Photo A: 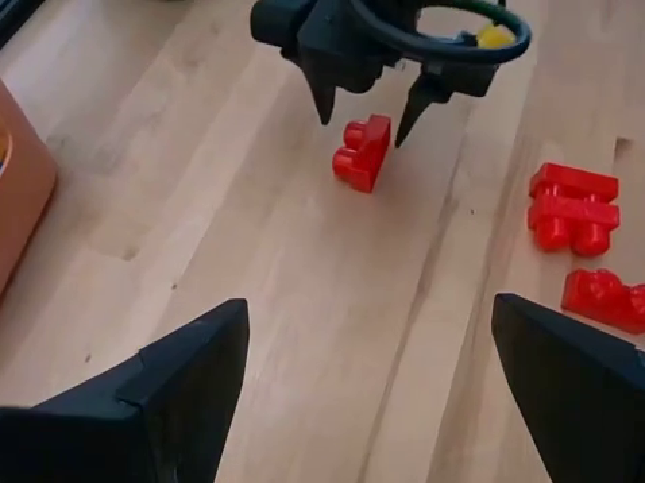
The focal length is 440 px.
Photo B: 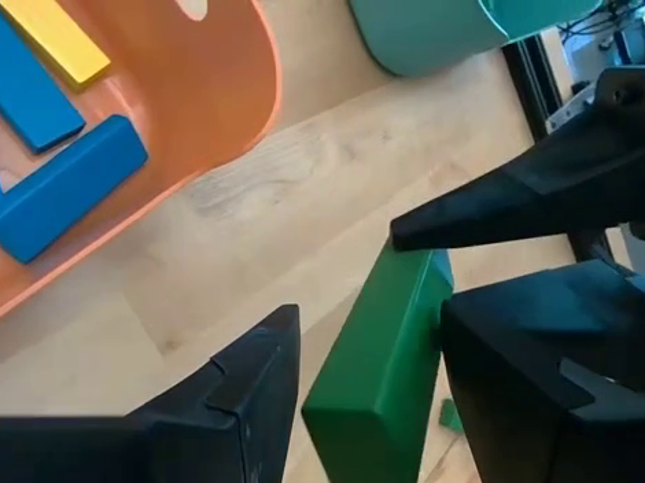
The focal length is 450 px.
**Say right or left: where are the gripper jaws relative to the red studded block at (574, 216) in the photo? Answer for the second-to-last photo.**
left

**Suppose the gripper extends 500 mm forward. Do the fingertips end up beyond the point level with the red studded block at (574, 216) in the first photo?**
yes

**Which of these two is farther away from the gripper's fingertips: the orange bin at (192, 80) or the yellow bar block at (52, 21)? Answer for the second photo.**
yellow bar block

